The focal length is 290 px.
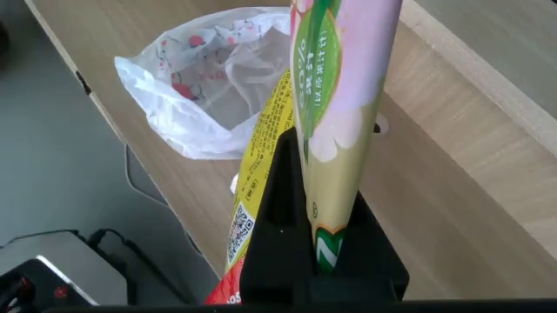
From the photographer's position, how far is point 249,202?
0.414 feet

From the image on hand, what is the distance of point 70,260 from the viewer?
0.839 meters

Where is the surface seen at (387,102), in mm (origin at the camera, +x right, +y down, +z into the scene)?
(231, -109, 587)

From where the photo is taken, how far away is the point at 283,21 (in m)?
0.473

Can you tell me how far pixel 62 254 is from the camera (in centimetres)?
84.4

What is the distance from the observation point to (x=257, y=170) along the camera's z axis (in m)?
0.130

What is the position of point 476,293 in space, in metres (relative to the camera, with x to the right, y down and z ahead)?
(0.328, 0.229, 0.458)

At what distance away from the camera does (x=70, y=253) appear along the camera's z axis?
85.0 cm

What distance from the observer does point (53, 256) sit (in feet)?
2.730

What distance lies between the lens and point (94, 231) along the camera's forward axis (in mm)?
1009
